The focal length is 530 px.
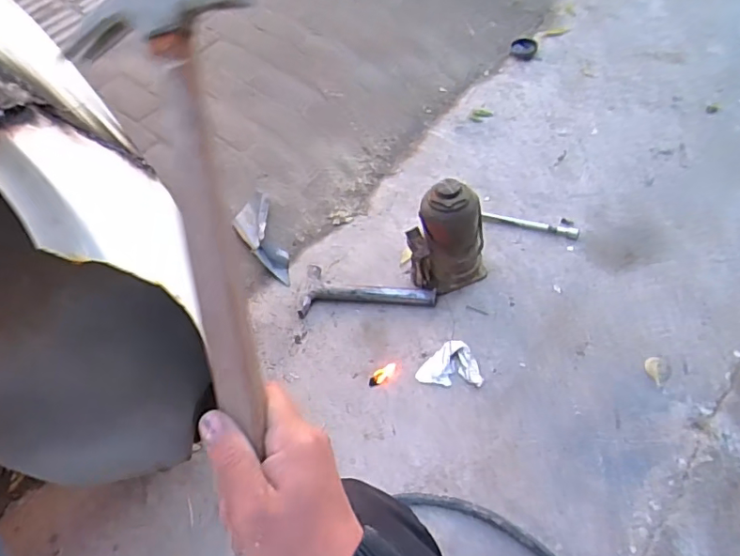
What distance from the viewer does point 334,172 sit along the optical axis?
52.94 inches

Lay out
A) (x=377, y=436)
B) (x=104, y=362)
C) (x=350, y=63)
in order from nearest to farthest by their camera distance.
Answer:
(x=104, y=362) → (x=377, y=436) → (x=350, y=63)

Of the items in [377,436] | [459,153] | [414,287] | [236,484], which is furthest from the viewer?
[459,153]

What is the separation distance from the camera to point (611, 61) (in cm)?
148.2

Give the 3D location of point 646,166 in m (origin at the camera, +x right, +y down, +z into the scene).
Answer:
(0.644, -0.259, 1.231)

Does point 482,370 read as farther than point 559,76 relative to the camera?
No

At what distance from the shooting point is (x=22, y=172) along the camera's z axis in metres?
0.364

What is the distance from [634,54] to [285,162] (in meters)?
1.019

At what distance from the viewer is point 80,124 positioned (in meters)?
0.459

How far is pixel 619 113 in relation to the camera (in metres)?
1.357

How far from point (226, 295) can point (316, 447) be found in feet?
0.380

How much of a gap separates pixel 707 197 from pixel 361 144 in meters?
0.813

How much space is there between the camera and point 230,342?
342mm

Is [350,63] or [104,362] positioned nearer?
[104,362]

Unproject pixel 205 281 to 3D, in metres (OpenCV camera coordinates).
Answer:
(-0.105, 0.002, 0.338)

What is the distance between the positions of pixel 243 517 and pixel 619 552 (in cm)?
66.9

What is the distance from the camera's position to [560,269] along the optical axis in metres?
1.092

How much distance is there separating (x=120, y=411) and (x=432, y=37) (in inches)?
54.74

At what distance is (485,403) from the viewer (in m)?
0.919

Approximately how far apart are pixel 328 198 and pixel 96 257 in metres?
0.935

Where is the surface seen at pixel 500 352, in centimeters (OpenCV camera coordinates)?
(24.3, 13.9, 98.7)

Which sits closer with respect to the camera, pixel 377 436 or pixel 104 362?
pixel 104 362

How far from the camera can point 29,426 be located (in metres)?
0.622
